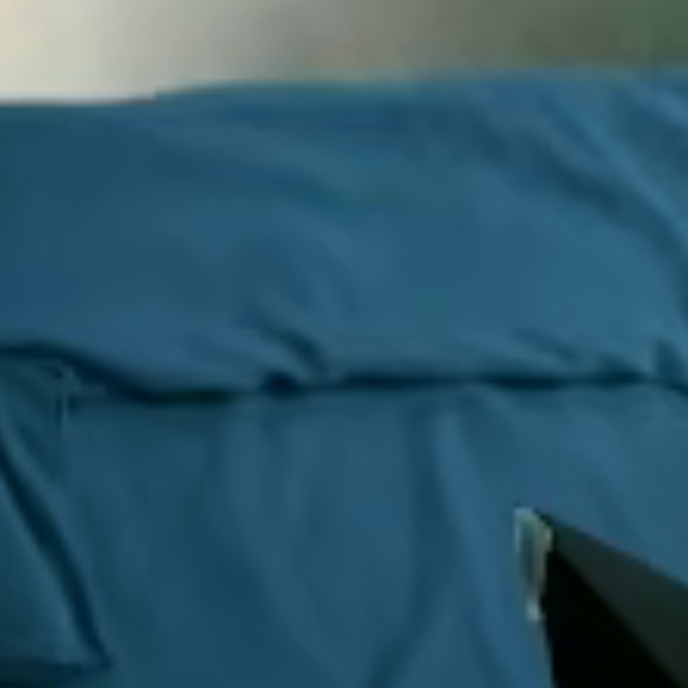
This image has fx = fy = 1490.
Question: If you measured straight from point (368, 288) to point (517, 418) with a ruler, what would you get in centimeters? Round it. Digits only.
Answer: 8

Question: If you measured straight from point (189, 182) to point (635, 405) with a ruler, what would you get in centimeters? Round it. Digits only.
Answer: 23

Question: If you measured straight from point (591, 257) to point (34, 455) with a ruler, what would you get in centimeters? Round it. Digits only.
Answer: 31

Question: Is point (368, 288) set back farther from the camera than point (189, 567)?
Answer: Yes.

Question: Give the depth of point (635, 405) relative to the camera. (in centimeters) Round it. Digits only.
Answer: 63

Question: Is point (189, 182) located more distant from the camera compared to point (34, 455)?
Answer: Yes.

Question: Please tell me the depth of point (517, 418) as seen from the camera. (in centimeters) Round it. Digits only.
Answer: 57

Question: What's the distance from my viewpoint to point (591, 257) in centimeters? Round it. Digits only.
Answer: 65

